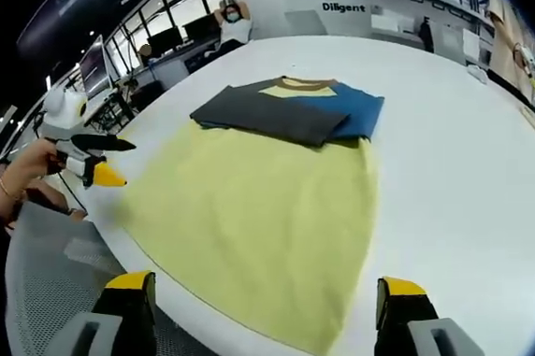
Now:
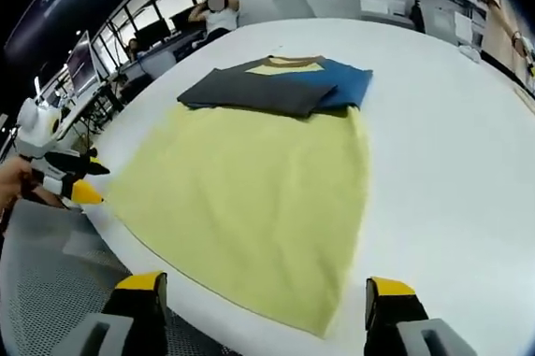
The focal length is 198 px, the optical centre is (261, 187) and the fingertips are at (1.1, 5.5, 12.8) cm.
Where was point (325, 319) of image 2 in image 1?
[328, 343]
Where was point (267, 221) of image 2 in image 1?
[277, 250]
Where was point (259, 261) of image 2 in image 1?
[268, 288]
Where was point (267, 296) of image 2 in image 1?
[272, 317]
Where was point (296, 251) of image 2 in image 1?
[304, 282]
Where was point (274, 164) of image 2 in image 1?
[285, 193]
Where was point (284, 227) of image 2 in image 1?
[294, 258]
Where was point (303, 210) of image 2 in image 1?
[313, 243]
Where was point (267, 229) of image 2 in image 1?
[277, 257]
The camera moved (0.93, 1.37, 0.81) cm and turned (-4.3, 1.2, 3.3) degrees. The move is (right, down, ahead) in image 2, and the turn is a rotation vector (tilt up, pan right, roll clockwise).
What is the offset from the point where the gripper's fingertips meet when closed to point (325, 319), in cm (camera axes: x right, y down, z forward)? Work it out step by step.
Match in image 1: (328, 343)
Lens distortion: too large to triangulate
Depth by eye ≈ 12.0 cm
Right of the camera ≈ 4.9 cm
Down from the camera ≈ 10.0 cm
From the fingertips = (right, down, depth) − fingertips = (4.9, 10.0, 12.0) − (1.1, 5.5, 12.8) = (3.8, 4.5, -0.8) cm
Between the fingers? no
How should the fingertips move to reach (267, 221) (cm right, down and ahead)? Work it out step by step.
Match in image 1: (277, 250)
Lens distortion: too large to triangulate
Depth by eye ≈ 18.5 cm
Right of the camera = (x − centre x) × depth ÷ focal length = (267 − 261) × 18.5 ÷ 198 = 0.6 cm
Down from the camera = (y − centre y) × depth ÷ focal length = (221 − 187) × 18.5 ÷ 198 = 3.2 cm
From the fingertips = (right, down, depth) − fingertips = (0.6, 3.2, 18.5) − (1.1, 5.5, 12.8) = (-0.5, -2.3, 5.7) cm
Between the fingers? no
